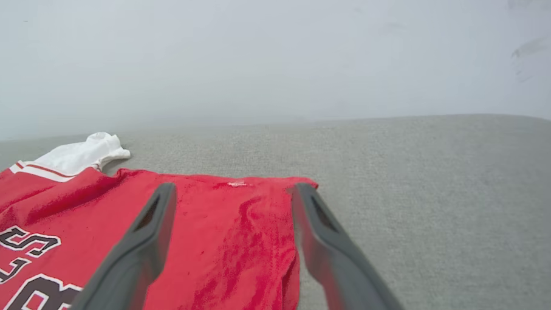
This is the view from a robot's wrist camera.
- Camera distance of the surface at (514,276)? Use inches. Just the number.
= 8.3
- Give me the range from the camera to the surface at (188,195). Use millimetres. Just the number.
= 285
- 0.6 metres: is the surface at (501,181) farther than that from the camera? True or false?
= False.
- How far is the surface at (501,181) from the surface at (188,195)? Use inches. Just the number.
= 11.4
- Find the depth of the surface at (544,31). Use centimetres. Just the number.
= 49.6
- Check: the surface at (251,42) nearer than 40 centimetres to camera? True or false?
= False.
